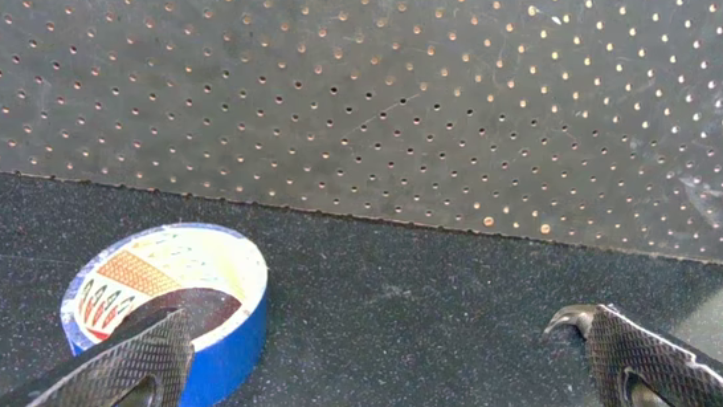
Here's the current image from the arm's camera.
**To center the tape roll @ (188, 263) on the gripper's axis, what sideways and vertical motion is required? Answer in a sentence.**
The in-plane displacement from the gripper axis to the tape roll @ (188, 263) amounts to 4.8 inches left and 3.5 inches down.

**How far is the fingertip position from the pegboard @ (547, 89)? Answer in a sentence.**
The pegboard lies roughly 10.8 inches from the fingertips.

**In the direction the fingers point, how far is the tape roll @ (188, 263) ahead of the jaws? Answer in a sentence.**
Along where the gripper points, the separation between its tips and the tape roll is 4.9 inches.

